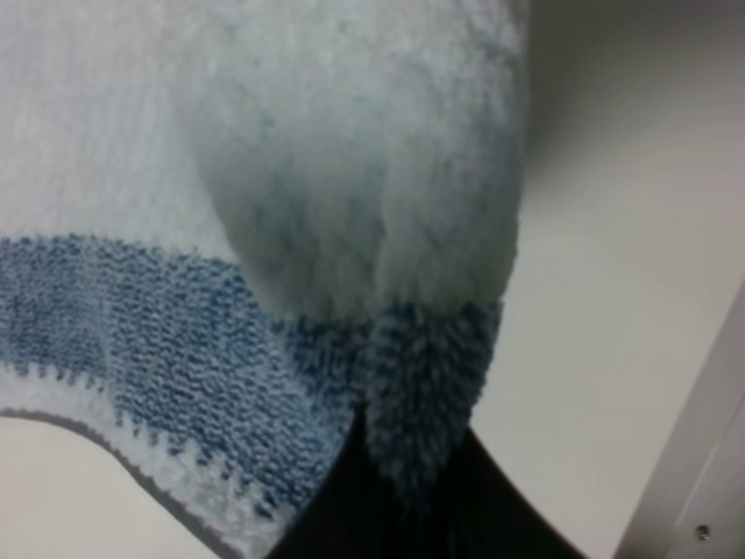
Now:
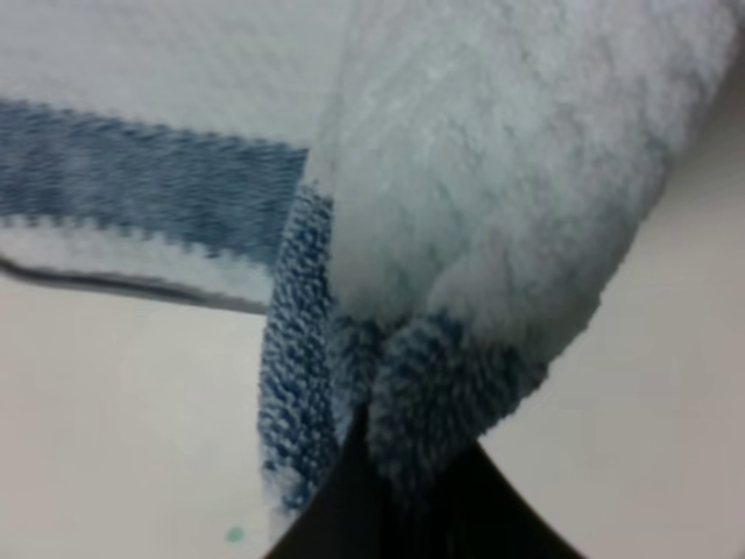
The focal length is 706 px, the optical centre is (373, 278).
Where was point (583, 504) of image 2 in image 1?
[514, 459]
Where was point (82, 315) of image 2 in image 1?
out of view
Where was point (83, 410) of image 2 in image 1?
out of view
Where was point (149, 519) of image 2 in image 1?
out of view
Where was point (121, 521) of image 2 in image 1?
out of view
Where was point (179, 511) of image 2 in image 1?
out of view
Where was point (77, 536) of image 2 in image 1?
out of view
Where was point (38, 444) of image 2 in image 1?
out of view
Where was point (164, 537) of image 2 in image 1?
out of view
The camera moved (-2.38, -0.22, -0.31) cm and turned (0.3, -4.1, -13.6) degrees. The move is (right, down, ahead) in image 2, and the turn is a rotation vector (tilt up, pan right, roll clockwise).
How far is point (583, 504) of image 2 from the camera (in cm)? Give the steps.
Match in image 1: (514, 459)
Lens distortion: small
With the camera's turn undone = (514, 459) rotated by (-0.3, 4.1, 13.6) degrees = (519, 500)
Disparity in x = 519 - 583 = -64 px
Pixels from centre = 519 - 373 = 146 px
Depth = (focal length * move right - pixels from centre * move ahead) / disparity = (706 * (-2.38) - 146 * (-0.31)) / (-64) = (-1680.28 - (-45.26)) / (-64) = -1635.02 / (-64) = 25.5 cm
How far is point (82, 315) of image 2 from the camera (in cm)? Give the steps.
Match in image 1: out of view, so can't triangulate
Depth by eye ≈ 28.7 cm
